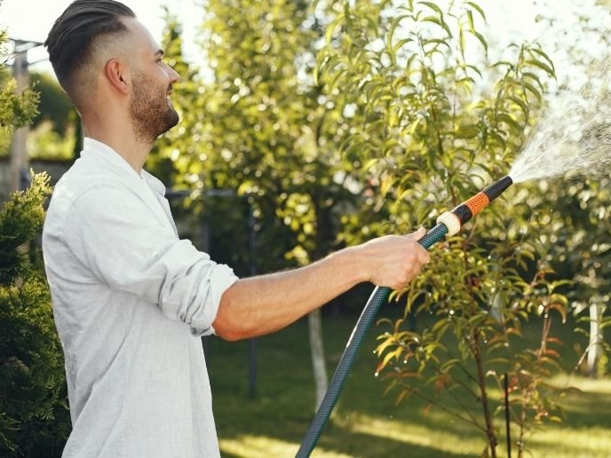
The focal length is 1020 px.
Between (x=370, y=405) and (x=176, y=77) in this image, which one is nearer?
(x=176, y=77)

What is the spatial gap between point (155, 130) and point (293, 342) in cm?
956

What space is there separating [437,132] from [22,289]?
1.56 metres

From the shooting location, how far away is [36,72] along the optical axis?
28.6 m

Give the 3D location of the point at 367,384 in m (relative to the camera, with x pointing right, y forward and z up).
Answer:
(0.53, 8.67, -1.33)

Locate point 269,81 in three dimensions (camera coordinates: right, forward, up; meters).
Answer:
(-0.24, 6.91, 1.00)

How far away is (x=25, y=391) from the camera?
3.06 m

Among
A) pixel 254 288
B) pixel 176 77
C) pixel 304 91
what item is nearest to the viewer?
pixel 254 288

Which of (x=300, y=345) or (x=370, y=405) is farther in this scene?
(x=300, y=345)

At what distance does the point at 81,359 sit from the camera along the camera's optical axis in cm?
183

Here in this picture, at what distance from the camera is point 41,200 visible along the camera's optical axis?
326 centimetres

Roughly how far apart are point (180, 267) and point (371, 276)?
1.10 ft

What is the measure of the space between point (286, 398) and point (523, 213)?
3320 millimetres

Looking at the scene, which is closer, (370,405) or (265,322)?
(265,322)

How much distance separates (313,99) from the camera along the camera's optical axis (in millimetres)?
6937

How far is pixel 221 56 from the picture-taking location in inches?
276

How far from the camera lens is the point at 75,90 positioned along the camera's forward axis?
76.0 inches

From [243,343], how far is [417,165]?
7767mm

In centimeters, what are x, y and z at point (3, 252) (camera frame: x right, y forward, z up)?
(-93, 318, -7)

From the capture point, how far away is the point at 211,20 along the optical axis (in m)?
7.03

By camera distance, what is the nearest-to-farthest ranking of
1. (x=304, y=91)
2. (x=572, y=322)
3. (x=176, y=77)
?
(x=176, y=77)
(x=304, y=91)
(x=572, y=322)

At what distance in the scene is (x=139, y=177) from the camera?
73.9 inches

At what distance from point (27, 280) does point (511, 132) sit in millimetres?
1772
